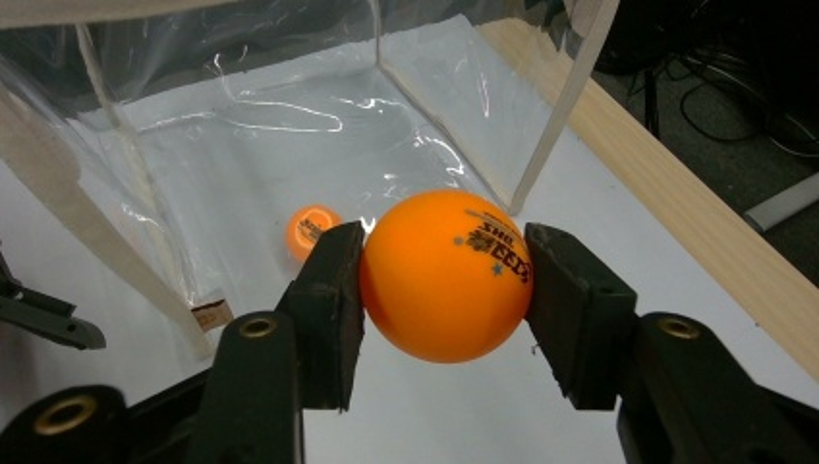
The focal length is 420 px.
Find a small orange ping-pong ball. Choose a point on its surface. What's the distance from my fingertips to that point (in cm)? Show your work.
Where the fingertips would meet: pixel (442, 256), depth ≈ 11.2 cm
Small orange ping-pong ball: pixel (313, 217), depth ≈ 27.2 cm
Ahead = object depth - fingertip depth = 27.2 - 11.2 = 16.0 cm
Right of the fingertips ≈ -7.0 cm
Down from the fingertips ≈ -1.6 cm
Straight-line distance = √(ahead² + right² + down²) = √(16.0² + (-7.0)² + (-1.6)²) = 17.5 cm
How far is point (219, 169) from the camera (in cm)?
33.0
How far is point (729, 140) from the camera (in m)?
1.342
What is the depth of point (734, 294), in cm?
33.6
